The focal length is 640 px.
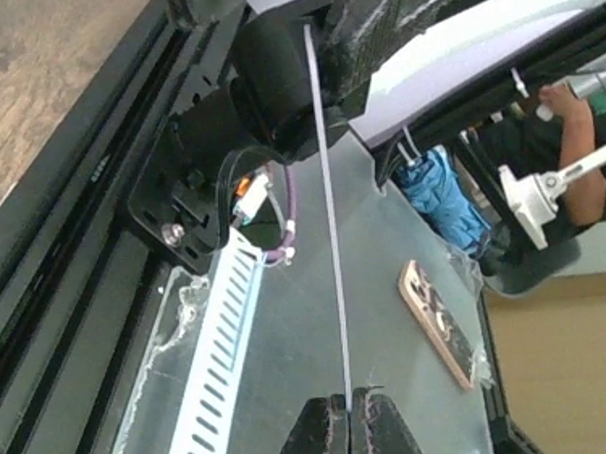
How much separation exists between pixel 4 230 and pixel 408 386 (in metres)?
0.39

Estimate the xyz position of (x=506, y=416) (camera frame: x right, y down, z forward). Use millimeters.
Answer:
(228, 211, 701)

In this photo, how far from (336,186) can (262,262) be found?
207 millimetres

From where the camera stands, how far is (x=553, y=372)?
9.272 ft

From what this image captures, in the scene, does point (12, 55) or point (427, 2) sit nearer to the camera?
point (427, 2)

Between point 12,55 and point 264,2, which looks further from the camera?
point 264,2

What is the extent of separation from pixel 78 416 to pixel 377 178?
0.54 m

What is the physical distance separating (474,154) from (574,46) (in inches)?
26.07

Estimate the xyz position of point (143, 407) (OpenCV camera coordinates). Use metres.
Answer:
(-0.081, 0.092, 0.332)

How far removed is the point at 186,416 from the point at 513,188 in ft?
3.77

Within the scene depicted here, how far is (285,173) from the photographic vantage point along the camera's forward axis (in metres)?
0.56

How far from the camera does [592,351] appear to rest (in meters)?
2.78

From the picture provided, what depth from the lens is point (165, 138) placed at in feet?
1.43

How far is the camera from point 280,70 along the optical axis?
1.227 ft

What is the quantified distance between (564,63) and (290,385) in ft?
1.55

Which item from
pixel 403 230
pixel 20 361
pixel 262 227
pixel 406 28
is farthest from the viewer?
pixel 403 230

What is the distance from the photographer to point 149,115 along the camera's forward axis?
0.46m

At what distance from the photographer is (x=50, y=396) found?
0.963 ft

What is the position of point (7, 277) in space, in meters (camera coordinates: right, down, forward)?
(-0.139, 0.023, 0.309)

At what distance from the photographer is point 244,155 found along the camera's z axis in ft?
1.40

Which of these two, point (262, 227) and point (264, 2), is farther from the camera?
point (264, 2)

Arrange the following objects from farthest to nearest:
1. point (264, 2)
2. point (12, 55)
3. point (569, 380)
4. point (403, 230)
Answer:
point (569, 380) > point (403, 230) > point (264, 2) > point (12, 55)

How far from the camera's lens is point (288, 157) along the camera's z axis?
40.7 centimetres
